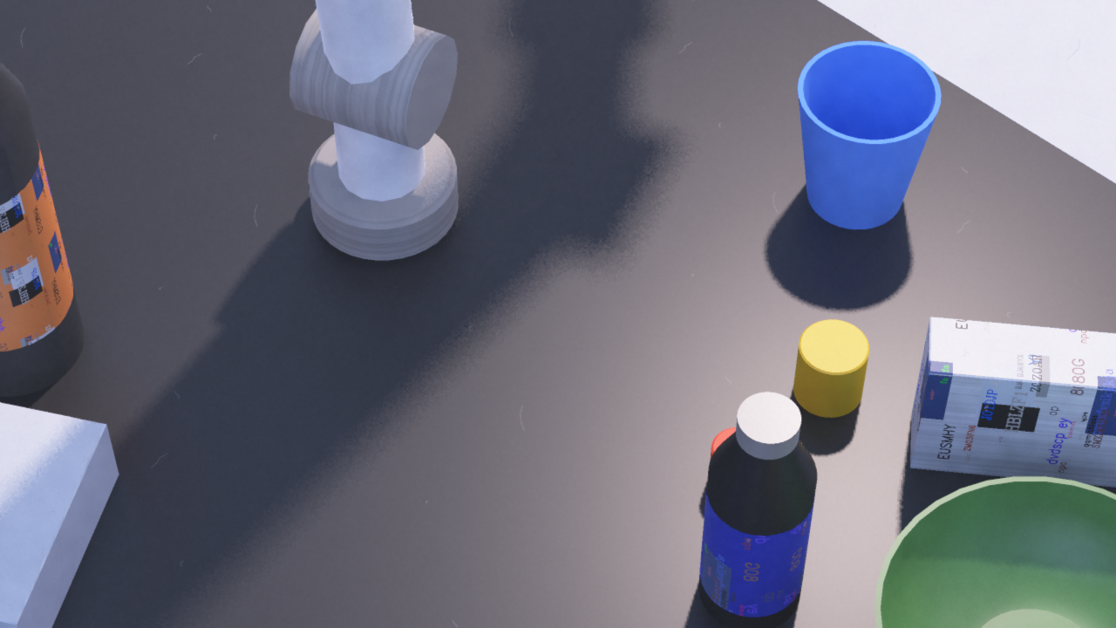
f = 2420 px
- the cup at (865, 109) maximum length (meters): 0.11
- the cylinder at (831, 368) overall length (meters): 0.05
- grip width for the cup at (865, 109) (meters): 0.07
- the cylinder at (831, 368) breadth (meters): 0.04
